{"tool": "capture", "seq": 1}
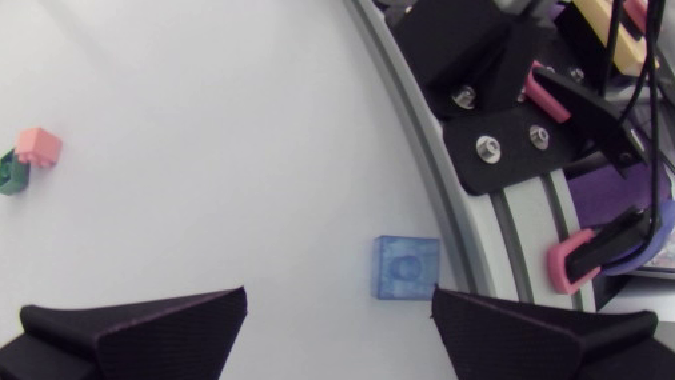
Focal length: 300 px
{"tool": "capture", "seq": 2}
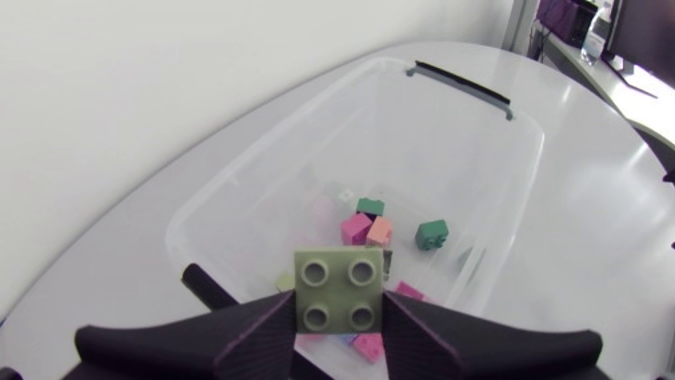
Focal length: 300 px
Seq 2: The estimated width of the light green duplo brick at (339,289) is 3.1 cm.
